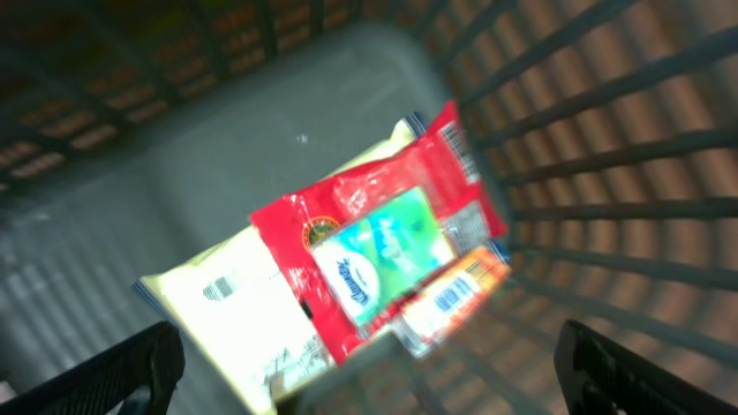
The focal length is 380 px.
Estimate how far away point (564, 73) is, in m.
0.195
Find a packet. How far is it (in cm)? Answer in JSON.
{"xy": [439, 309], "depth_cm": 22.6}
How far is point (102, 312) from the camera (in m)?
0.257
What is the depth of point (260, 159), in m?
0.277
